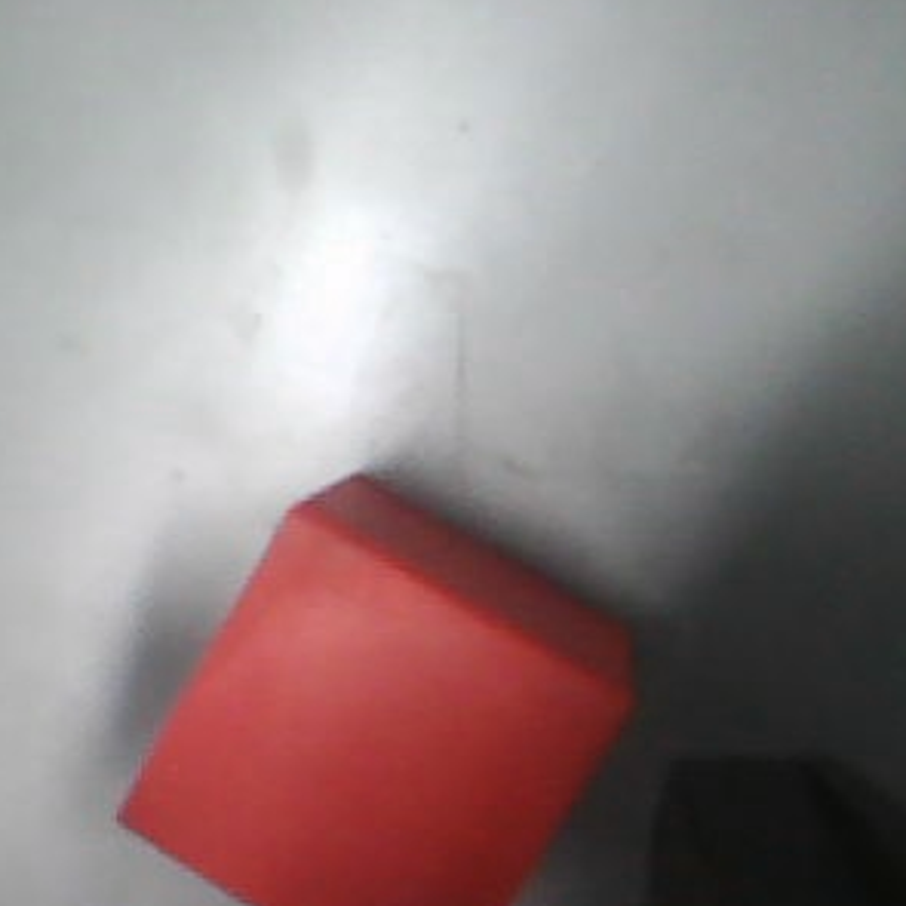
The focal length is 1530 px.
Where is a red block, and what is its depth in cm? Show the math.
Pixel: (403, 707)
Edge pixels: (218, 633), (550, 837)
Size in the image = √((550 - 218)² + (837 - 633)²) = 390 px
True size ≈ 3.4 cm
Depth = focal length × true size / size in the image = 1530 × 3.4 / 390 = 13.3 cm
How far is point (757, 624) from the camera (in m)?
0.160
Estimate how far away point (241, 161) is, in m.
0.174
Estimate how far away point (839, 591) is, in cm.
15.7
